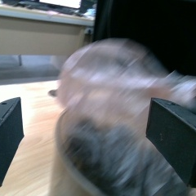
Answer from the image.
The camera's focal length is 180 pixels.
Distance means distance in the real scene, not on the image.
How far from the point at [51, 41] is the point at [179, 158]? No need to be exact. -> about 72 inches
Is the point at [188, 130] farther from the camera than the point at [52, 32]? -> no
What is the depth value of the point at [46, 164]? No need to be exact. -> about 13 inches
What's the length of the vector from the point at [52, 32] to the point at [46, 164]? No need to be exact. -> about 63 inches
With the point at [179, 158] as zero, what's the depth of the point at [35, 87]? No need to be exact. -> about 19 inches
Estimate the distance that separates the point at [188, 130] and the point at [28, 141]. No need to be exact. -> about 13 inches
Tell me which of the point at [51, 41] and the point at [28, 141] sits nearer to the lens. -> the point at [28, 141]
